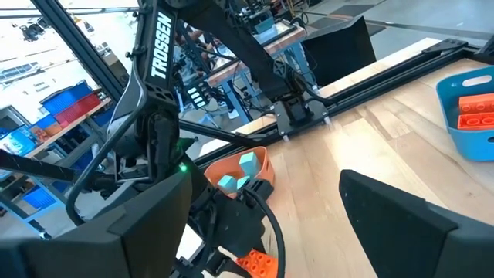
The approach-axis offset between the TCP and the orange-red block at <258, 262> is 0.165 metres.
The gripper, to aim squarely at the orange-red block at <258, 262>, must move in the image down.
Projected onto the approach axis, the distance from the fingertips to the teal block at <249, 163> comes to 0.352 metres.
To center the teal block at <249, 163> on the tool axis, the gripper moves 0.004 metres to the left and 0.169 metres down.
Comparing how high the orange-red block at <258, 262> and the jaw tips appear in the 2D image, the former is lower.
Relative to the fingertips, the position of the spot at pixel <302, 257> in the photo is lower.
